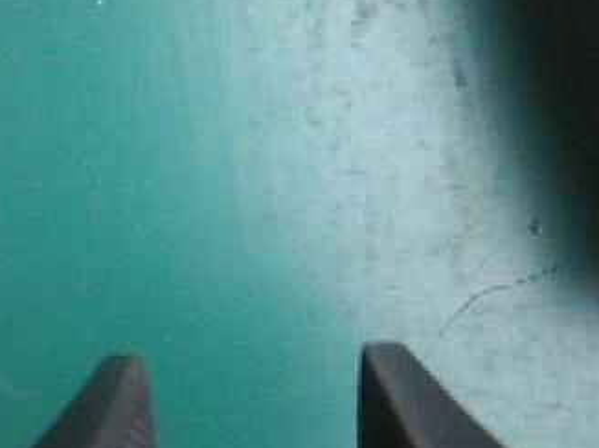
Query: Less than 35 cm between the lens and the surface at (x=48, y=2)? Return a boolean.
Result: true
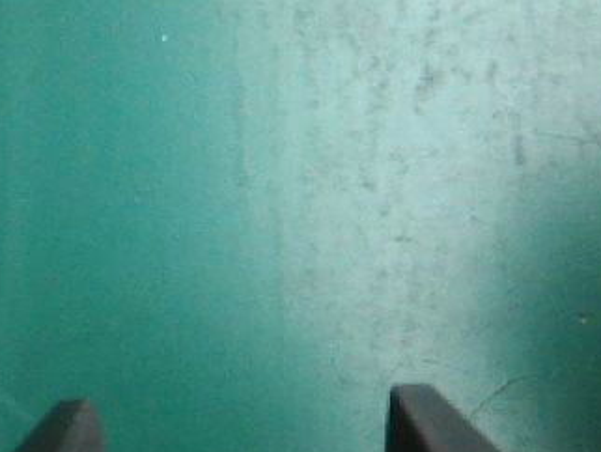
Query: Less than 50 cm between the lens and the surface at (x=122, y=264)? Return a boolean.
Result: true
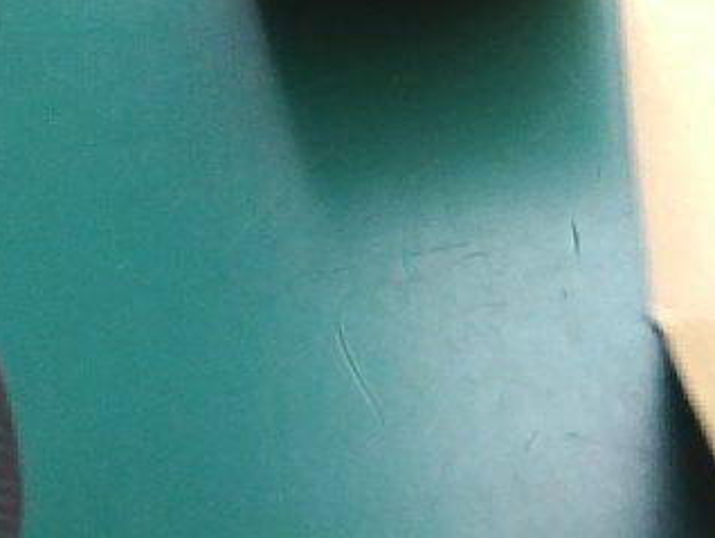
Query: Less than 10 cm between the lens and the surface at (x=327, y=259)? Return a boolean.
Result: false
